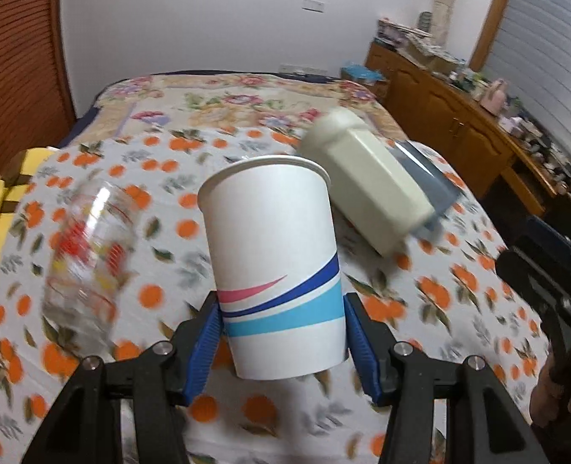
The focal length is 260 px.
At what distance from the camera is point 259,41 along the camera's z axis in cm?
160.3

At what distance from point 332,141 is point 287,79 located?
3.938 ft

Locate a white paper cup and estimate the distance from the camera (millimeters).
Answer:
[275,254], 93 millimeters

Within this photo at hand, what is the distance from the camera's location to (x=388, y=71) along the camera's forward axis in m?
1.646

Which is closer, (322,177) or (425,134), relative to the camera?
(322,177)

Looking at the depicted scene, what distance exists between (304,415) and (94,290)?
165 mm

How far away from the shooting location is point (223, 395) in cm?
14.8

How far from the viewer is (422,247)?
0.268 metres

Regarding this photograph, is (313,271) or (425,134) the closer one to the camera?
(313,271)

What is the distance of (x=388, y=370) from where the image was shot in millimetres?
69

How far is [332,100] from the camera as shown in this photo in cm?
112.0

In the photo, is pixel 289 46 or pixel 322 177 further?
pixel 289 46

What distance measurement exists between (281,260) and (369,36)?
96.93 inches

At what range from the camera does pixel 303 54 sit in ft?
5.824

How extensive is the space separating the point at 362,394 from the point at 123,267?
218mm

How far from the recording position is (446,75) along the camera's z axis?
51.60 inches

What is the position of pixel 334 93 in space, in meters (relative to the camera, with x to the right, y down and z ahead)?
(0.253, -0.714, 1.179)

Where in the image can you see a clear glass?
(85,263)

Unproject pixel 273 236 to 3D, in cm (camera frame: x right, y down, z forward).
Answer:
(-0.4, 0.1, 9.4)
